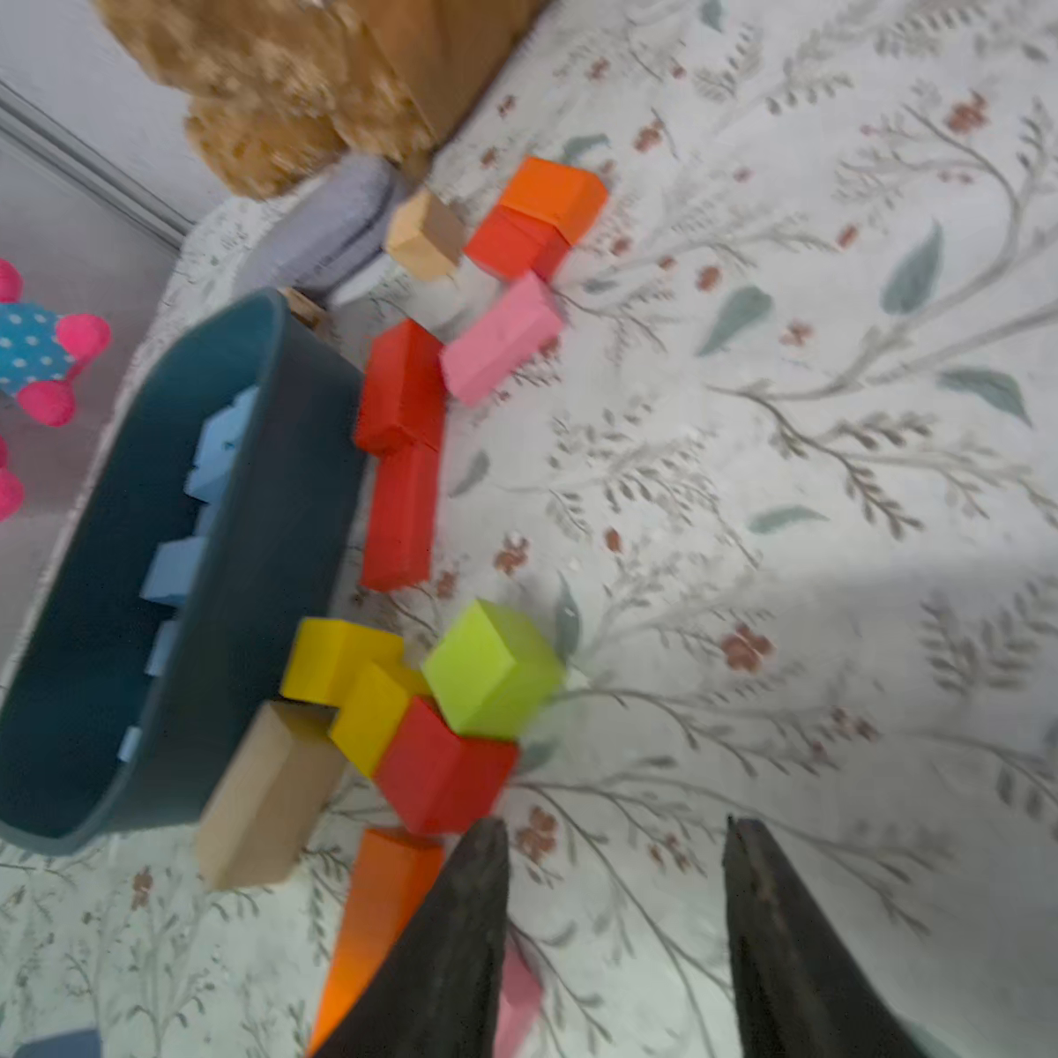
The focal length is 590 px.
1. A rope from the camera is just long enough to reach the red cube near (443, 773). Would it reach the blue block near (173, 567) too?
no
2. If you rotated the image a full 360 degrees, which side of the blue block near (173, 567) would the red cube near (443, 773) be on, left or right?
right
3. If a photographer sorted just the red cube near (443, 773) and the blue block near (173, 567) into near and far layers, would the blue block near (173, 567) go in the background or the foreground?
the background
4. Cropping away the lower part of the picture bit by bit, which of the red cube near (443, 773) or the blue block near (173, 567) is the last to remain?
the blue block
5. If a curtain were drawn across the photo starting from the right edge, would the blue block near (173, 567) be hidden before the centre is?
no
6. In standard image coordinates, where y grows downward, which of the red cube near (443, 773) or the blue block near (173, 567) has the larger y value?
the red cube
